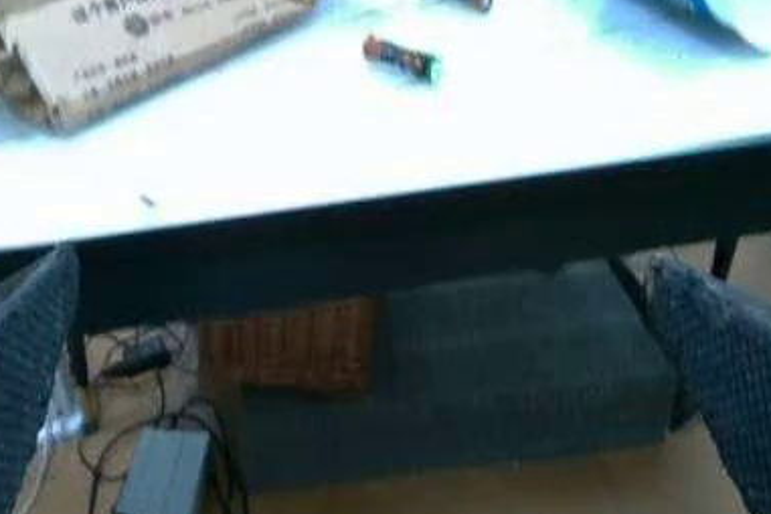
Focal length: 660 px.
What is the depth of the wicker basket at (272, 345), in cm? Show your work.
True size ≈ 29.3 cm
Edges: (201, 345), (371, 345)
Apparent size = 371 − 201 = 170 px
Distance from the camera = focal length × true size ÷ apparent size = 660 × 29.3 ÷ 170 = 113.8 cm
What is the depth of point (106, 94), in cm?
30.7
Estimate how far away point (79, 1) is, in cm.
34.0
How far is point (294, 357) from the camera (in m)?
1.145
